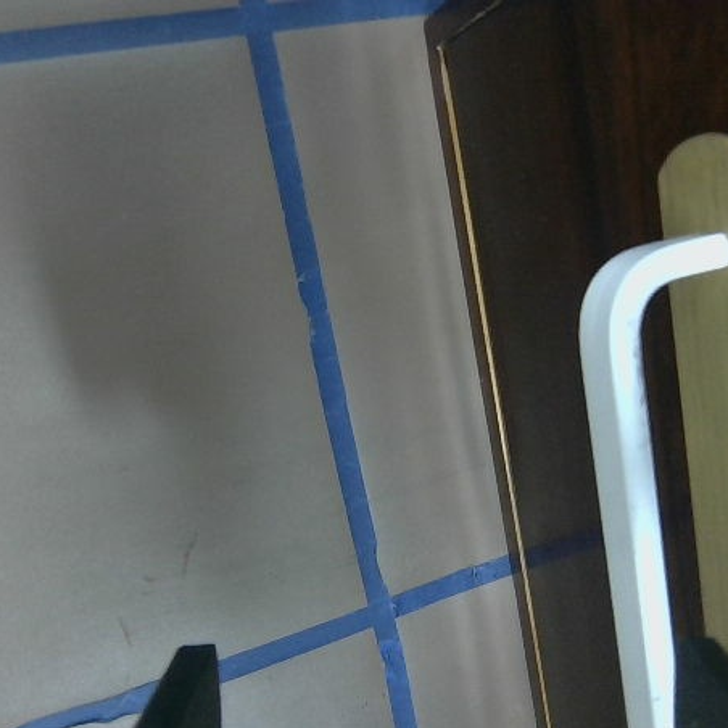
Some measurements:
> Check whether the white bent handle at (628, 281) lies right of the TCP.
Yes.
